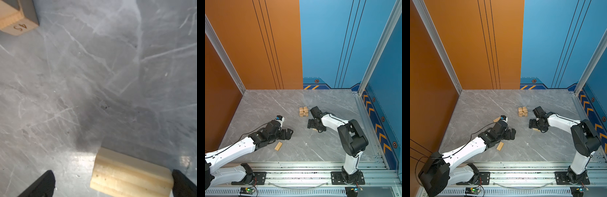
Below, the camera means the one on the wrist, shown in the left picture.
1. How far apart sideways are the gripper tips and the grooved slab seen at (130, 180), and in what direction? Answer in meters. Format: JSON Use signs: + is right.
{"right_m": 0.015}
